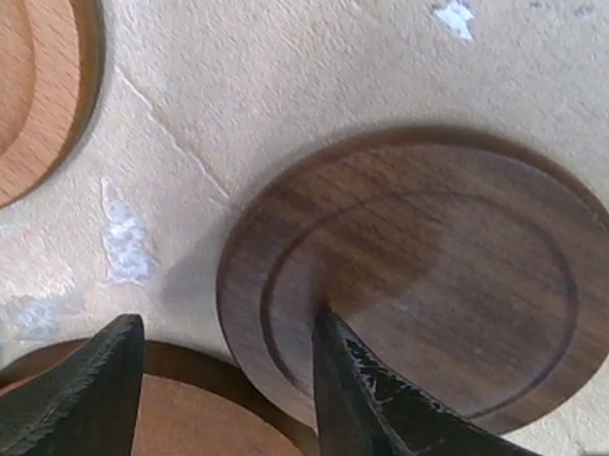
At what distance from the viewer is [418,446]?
0.250ft

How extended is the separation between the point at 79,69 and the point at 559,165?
9.5cm

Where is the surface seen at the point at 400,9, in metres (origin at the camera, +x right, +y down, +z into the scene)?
(0.017, -0.039, 0.118)

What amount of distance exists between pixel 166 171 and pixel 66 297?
0.047 meters

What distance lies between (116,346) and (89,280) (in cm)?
4.4

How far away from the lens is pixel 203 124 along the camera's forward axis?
0.132 metres

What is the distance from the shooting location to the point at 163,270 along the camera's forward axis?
0.505 ft

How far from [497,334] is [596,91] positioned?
57 mm

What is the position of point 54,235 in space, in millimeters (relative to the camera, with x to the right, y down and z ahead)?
(-59, 2, 150)

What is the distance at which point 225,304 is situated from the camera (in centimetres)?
15.0

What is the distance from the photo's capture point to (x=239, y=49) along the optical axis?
0.405 feet

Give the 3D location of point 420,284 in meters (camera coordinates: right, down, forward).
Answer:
(0.025, 0.012, 0.144)

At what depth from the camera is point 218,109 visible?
5.13 inches

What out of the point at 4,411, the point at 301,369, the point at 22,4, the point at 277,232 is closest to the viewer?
the point at 4,411

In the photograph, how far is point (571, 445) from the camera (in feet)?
0.586

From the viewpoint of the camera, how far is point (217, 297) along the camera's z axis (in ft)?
0.494

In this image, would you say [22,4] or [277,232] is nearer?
[22,4]

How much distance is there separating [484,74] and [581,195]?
0.104 feet

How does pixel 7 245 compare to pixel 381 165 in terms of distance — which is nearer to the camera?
pixel 381 165

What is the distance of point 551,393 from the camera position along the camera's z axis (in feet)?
0.517

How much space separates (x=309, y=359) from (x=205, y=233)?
0.130ft

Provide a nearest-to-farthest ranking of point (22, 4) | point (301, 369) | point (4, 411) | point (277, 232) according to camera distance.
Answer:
point (4, 411)
point (22, 4)
point (277, 232)
point (301, 369)

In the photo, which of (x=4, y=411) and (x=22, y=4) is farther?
(x=22, y=4)
